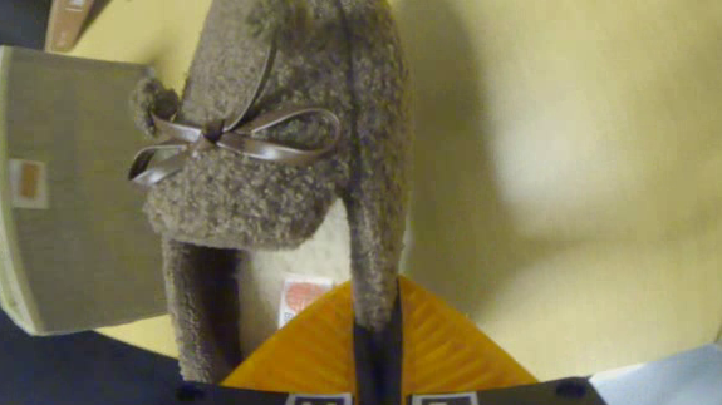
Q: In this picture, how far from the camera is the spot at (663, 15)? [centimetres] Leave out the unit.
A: 14.4
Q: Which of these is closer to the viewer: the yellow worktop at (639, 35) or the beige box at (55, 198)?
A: yellow worktop
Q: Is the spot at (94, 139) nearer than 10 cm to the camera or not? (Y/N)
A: N.
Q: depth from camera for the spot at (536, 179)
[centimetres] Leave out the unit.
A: 19.4
